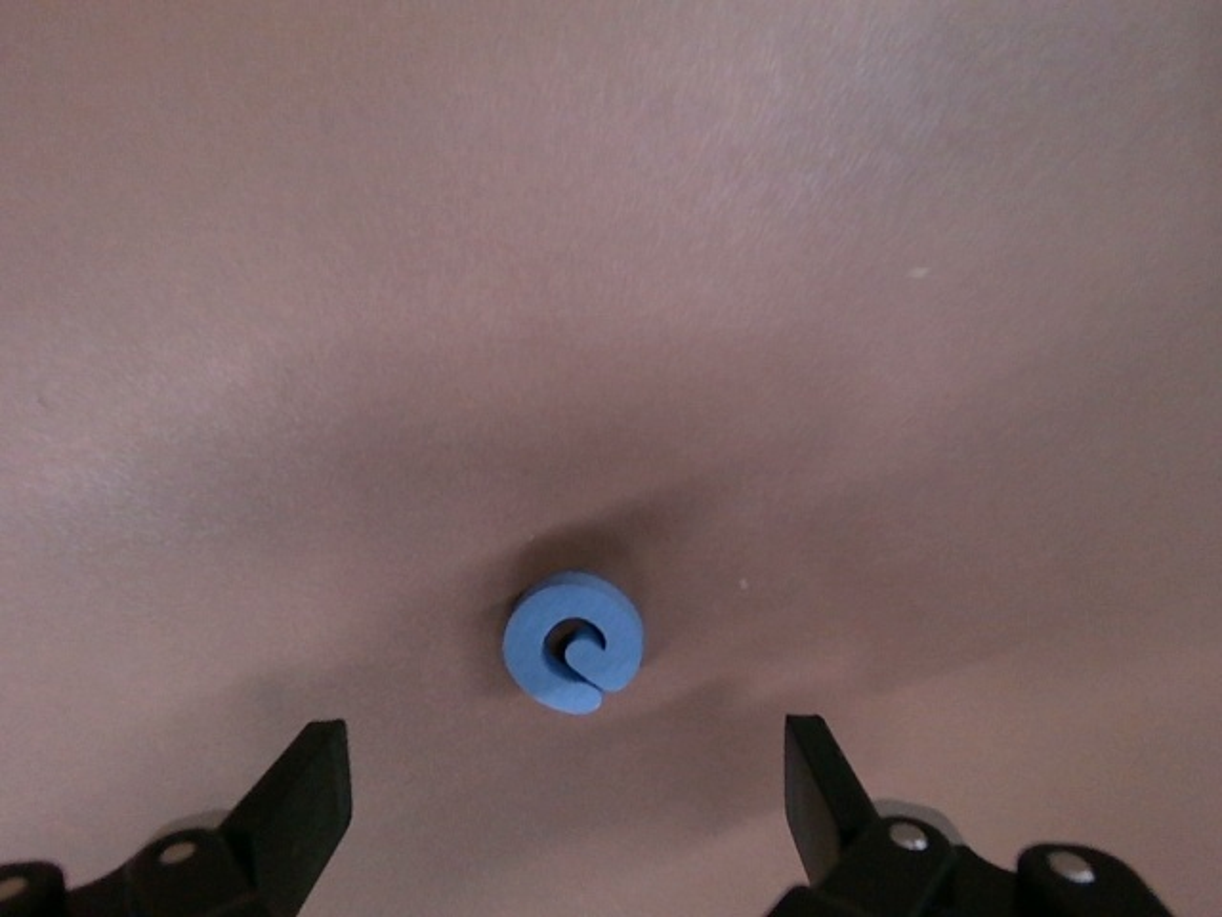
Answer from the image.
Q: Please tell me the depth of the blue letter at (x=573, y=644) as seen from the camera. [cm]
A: 16.8 centimetres
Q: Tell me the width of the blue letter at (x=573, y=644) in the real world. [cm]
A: 3.3 centimetres
